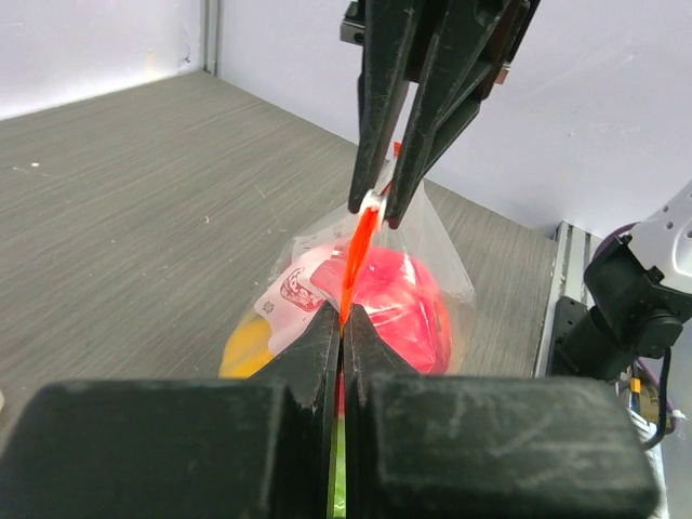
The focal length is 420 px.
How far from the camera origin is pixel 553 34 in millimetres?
579

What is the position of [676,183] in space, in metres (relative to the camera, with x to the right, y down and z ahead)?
(0.476, -0.113, 0.604)

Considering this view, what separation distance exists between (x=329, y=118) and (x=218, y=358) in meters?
0.561

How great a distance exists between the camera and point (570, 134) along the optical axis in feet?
2.079

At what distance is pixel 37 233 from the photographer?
41.6cm

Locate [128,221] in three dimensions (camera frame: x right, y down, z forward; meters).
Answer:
(-0.238, -0.044, 0.459)

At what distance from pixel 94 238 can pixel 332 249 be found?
13.91 inches

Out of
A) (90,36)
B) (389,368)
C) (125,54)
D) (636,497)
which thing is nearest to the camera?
(636,497)

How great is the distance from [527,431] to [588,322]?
0.462m

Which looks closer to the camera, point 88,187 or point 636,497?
point 636,497

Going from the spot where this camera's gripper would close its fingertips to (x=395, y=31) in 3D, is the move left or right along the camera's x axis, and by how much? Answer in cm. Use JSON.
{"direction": "right", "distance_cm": 1.9}

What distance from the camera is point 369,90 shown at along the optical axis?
15.0 cm

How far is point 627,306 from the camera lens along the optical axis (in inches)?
14.52

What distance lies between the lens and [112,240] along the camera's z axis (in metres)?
0.433

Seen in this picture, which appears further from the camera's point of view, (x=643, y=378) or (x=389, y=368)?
(x=643, y=378)

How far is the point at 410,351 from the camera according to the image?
163mm

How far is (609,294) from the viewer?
0.386m

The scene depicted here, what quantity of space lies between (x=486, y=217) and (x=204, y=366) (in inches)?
18.60

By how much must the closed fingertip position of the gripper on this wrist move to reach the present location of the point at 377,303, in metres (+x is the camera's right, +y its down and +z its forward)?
(0.015, -0.001, 0.017)

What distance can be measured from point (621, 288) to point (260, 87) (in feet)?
2.338

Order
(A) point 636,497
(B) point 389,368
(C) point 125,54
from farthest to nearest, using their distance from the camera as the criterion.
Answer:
(C) point 125,54 → (B) point 389,368 → (A) point 636,497

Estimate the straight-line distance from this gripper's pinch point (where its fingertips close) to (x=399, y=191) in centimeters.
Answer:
4.9

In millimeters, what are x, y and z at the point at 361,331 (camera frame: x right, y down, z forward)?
(4, 18, 112)

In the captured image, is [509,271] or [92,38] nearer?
[509,271]

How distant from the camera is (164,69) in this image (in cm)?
76.2

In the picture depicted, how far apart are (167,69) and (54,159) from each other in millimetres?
348

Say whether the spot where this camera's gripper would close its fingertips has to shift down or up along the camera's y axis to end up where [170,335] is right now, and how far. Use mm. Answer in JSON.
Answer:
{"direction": "down", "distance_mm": 48}
